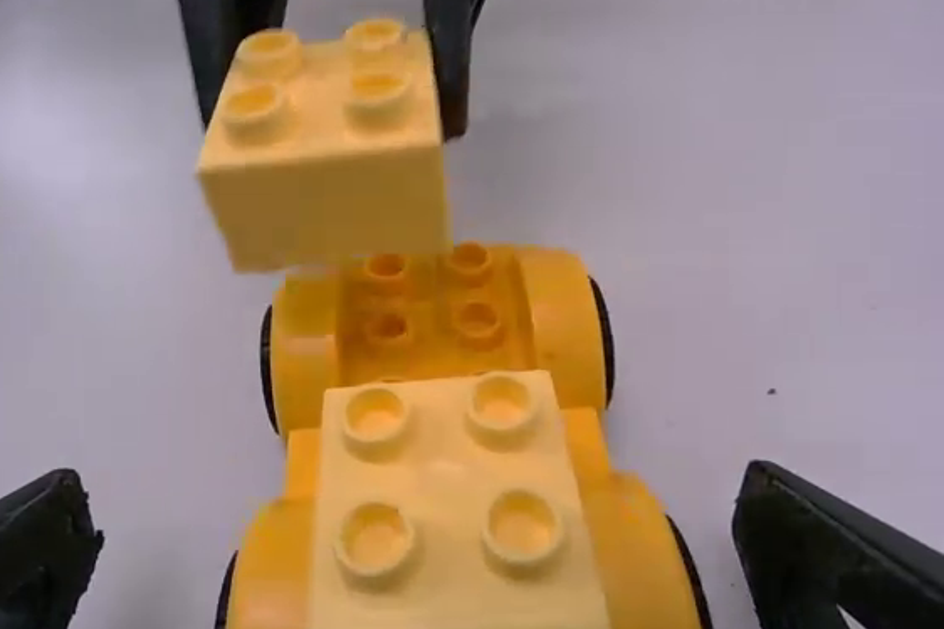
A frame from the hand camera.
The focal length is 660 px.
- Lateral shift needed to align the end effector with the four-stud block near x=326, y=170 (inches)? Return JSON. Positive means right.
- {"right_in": -0.4}
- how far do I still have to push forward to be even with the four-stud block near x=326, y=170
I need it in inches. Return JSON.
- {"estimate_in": 0.5}
